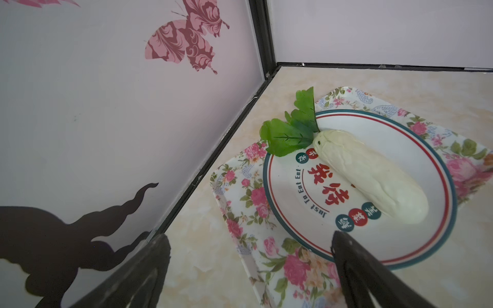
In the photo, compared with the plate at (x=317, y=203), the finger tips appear lower.
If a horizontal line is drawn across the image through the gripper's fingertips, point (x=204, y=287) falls below it.
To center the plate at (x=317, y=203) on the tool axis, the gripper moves 8.5 cm to the right and 6.5 cm down.
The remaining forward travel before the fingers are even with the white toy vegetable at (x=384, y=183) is 7.2 cm.
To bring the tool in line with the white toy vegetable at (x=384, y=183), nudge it right.
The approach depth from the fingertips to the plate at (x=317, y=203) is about 9.7 cm.
